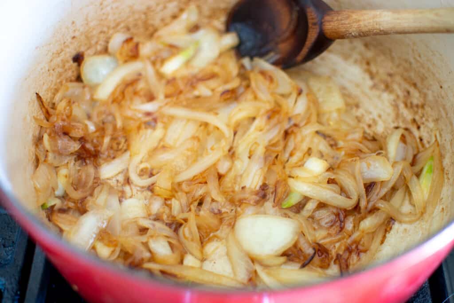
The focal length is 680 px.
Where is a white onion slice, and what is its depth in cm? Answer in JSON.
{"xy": [265, 234], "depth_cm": 41.7}
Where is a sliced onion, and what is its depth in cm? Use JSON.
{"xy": [194, 274], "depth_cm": 39.6}
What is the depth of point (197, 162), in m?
0.46
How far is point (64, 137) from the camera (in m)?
0.45
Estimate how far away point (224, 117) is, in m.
0.48
